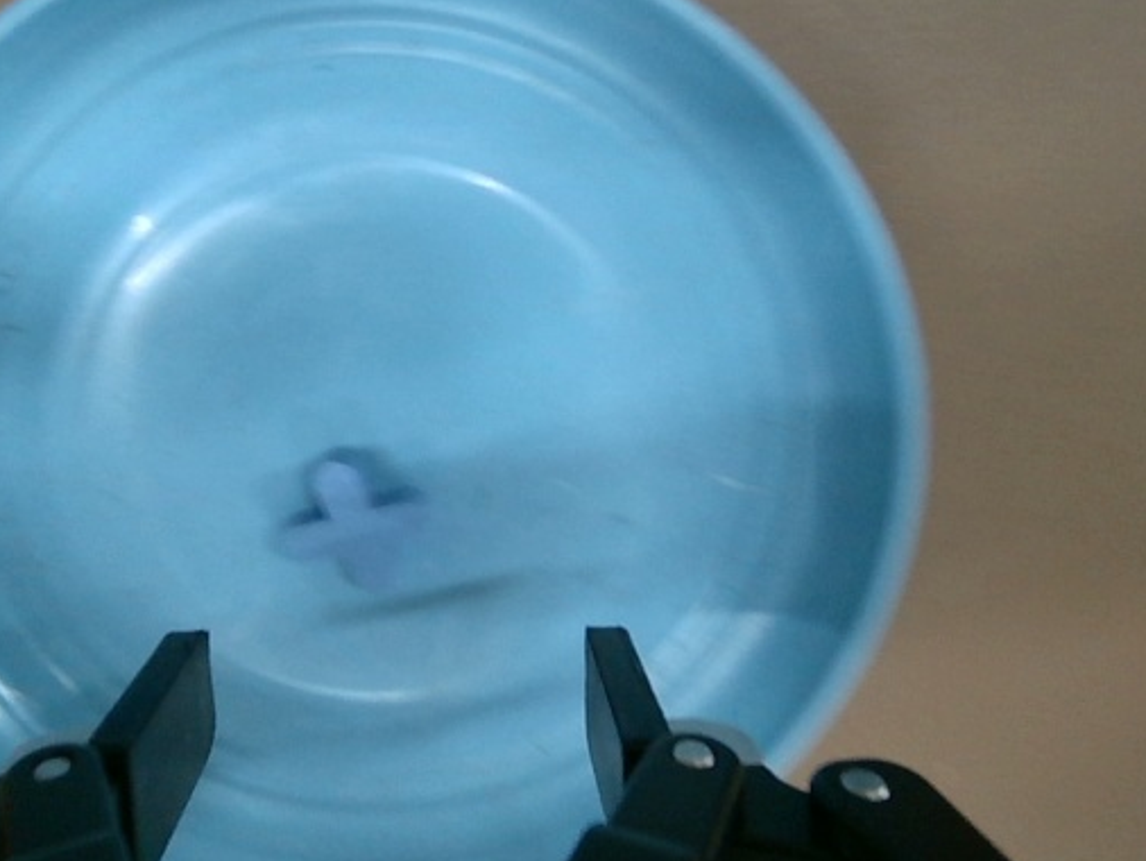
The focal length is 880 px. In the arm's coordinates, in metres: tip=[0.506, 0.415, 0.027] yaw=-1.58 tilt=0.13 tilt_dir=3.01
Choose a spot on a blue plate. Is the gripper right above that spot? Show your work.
Blue plate: pixel (361, 288)
Where the gripper would land: (403, 593)
Error right in the image ≈ -0.006 m
Error up in the image ≈ 0.067 m
Image right, in the arm's axes = (cos(yaw), sin(yaw)) = (cos(-1.58), sin(-1.58)) = (-0.009, -1.000)
Image up, in the arm's axes = (-sin(yaw), cos(yaw)) = (1.000, -0.009)
Move = error right × image right + error up × image up = -0.006 × (-0.009, -1.000) + 0.067 × (1.000, -0.009) = (0.067, 0.005) m
New position = tip + move = (0.506, 0.415) + (0.067, 0.005) = (0.573, 0.420) m
Length of the move = √(0.067² + 0.005²) = 0.067 m
Lined up (within 0.02 m)? 0.067 ≥ 0.02, so no
